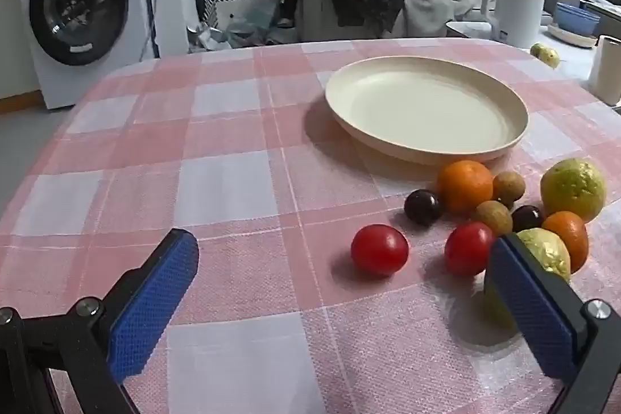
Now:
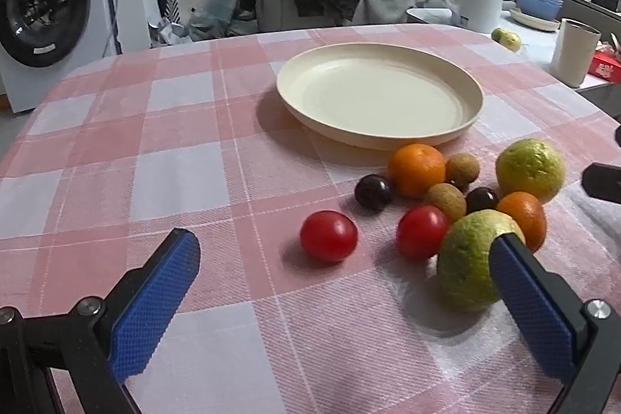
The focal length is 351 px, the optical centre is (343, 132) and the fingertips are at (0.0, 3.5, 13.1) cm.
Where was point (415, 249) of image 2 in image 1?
[464, 265]
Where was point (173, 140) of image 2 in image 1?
[218, 146]
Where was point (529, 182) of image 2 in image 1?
[574, 201]
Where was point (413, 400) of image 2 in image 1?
[454, 413]
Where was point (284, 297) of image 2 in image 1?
[332, 309]
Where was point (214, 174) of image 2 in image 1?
[261, 182]
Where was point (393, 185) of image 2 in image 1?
[442, 200]
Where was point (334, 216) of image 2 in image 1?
[385, 230]
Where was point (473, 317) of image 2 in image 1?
[516, 333]
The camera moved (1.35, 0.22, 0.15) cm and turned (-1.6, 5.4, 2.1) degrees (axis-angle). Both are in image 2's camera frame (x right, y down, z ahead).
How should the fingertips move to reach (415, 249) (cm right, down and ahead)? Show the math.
In image 1: (464, 265)
Lens distortion: too large to triangulate
Depth by eye ≈ 19.1 cm
Right of the camera ≈ 4.1 cm
Down from the camera ≈ 6.7 cm
Offset = (right, down, depth) - fingertips = (4.1, 6.7, 19.1) - (0.0, 3.5, 13.1) = (4.1, 3.2, 6.0) cm
Is that point where the fingertips would close? no
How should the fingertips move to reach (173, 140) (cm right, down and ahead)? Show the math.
In image 1: (218, 146)
Lens distortion: too large to triangulate
Depth by eye ≈ 29.7 cm
Right of the camera ≈ -15.7 cm
Down from the camera ≈ 0.7 cm
Offset = (right, down, depth) - fingertips = (-15.7, 0.7, 29.7) - (0.0, 3.5, 13.1) = (-15.7, -2.8, 16.6) cm
Is that point where the fingertips would close? no
